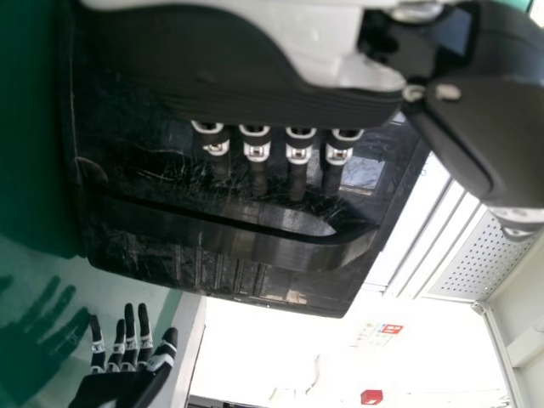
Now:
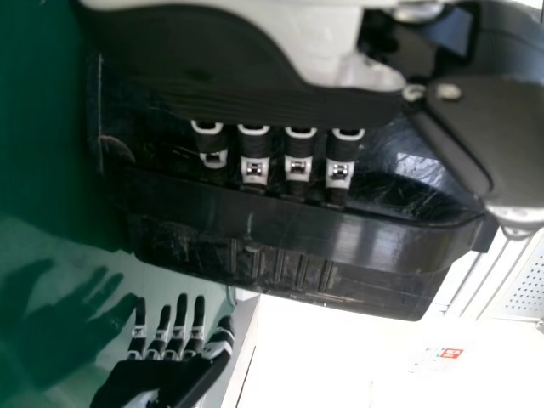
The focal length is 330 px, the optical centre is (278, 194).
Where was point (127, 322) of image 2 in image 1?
[84, 335]
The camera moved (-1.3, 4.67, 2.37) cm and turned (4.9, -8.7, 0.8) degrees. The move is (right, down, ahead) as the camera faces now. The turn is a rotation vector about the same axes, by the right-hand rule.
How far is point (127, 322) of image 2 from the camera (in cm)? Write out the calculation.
Match in image 1: (84, 335)
Lens distortion: too large to triangulate
Estimated depth ≈ 25.5 cm
